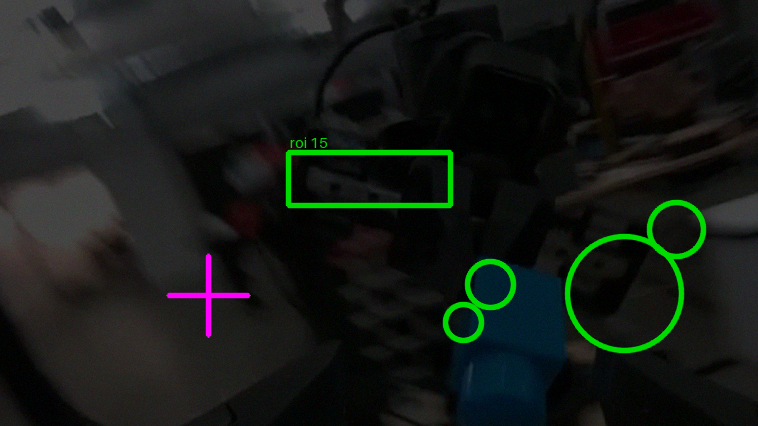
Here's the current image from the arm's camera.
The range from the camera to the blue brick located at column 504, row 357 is 0.162 m.
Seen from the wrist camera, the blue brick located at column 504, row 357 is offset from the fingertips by 0.016 m right.
